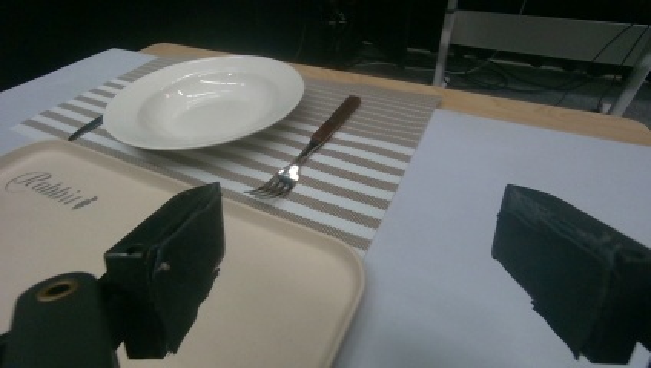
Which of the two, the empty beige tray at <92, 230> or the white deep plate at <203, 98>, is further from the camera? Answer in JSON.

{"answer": "white deep plate"}

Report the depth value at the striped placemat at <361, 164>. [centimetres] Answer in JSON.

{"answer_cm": 31.8}

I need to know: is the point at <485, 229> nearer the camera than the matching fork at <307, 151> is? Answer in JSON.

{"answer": true}

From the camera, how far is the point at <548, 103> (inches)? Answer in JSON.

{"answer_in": 62.0}

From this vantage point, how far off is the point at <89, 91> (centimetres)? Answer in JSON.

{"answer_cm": 46.6}

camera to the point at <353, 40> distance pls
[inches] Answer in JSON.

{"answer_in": 78.6}

